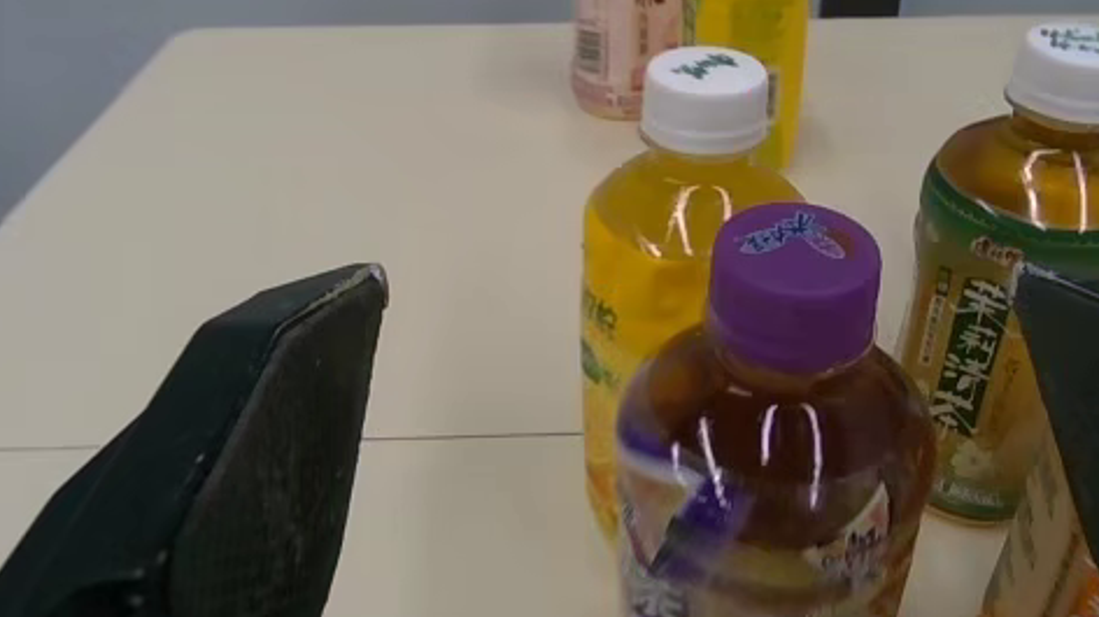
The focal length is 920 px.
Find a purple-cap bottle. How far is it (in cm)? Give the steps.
Pixel: (774, 534)
Opposite edges: (618, 483), (930, 483)
Size in pixels = 930 − 618 = 312 px
True size ≈ 5.8 cm
Distance from the camera = focal length × true size ÷ size in pixels = 920 × 5.8 ÷ 312 = 17.1 cm
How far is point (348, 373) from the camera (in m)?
0.09
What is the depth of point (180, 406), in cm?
6.8
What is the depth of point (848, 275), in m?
0.15
